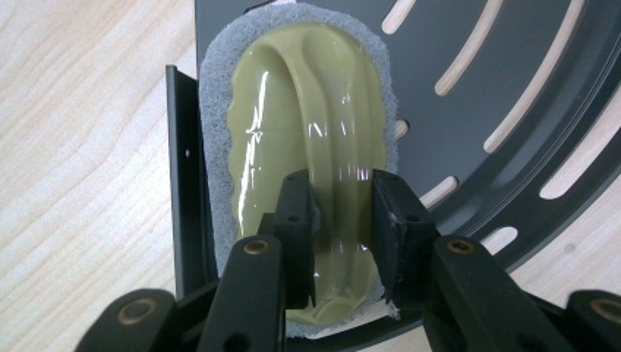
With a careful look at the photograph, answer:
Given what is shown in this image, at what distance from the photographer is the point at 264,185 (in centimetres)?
10.7

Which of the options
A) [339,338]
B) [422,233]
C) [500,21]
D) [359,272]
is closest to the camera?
[422,233]

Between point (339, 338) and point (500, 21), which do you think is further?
point (500, 21)

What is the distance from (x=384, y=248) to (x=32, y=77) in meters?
0.17

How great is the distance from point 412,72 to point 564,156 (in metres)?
0.09

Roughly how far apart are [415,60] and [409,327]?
0.12 metres

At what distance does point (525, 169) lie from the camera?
0.553 ft

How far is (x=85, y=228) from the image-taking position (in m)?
0.16

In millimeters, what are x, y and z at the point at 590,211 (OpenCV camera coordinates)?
(158, 20, 178)

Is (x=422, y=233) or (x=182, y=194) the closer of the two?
(x=422, y=233)

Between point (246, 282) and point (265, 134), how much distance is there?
0.177 feet

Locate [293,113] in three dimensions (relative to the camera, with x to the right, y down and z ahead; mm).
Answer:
(-5, -20, 100)

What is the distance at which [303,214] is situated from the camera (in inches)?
3.04

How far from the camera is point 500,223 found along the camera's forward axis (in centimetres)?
16.2

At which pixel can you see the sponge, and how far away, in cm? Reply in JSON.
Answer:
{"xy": [308, 119], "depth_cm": 9.3}

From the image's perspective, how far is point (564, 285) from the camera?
0.603 ft

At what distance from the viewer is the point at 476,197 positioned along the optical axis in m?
0.17

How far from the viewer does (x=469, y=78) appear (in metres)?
0.16
